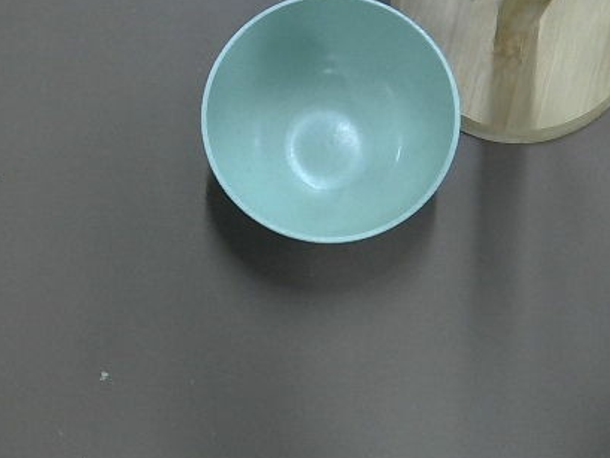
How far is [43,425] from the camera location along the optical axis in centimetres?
39.9

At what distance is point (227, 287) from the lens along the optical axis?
1.336 feet

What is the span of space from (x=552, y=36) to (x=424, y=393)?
22.2 cm

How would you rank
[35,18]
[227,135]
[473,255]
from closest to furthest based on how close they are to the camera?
[227,135], [473,255], [35,18]

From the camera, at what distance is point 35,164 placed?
1.392ft

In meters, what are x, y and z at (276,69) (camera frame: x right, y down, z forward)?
(-0.016, -0.091, 0.395)

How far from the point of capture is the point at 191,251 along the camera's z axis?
1.350 feet

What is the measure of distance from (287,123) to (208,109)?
0.060m

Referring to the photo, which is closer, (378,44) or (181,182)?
(378,44)

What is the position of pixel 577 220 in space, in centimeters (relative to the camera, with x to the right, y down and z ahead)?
(16.0, -0.5, 40.4)

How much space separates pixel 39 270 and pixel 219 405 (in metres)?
0.136

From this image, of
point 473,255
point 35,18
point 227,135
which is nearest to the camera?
point 227,135

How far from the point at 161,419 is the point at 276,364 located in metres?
0.074

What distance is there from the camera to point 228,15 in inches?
17.08

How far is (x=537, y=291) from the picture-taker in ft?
1.308

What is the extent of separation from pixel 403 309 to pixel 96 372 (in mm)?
184

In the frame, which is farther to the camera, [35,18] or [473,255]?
[35,18]

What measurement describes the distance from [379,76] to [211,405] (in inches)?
8.37

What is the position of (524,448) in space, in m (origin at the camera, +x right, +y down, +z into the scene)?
(0.124, 0.124, 0.385)

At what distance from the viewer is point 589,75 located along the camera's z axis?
407 mm

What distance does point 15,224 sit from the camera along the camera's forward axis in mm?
419

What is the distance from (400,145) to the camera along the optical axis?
1.301 feet
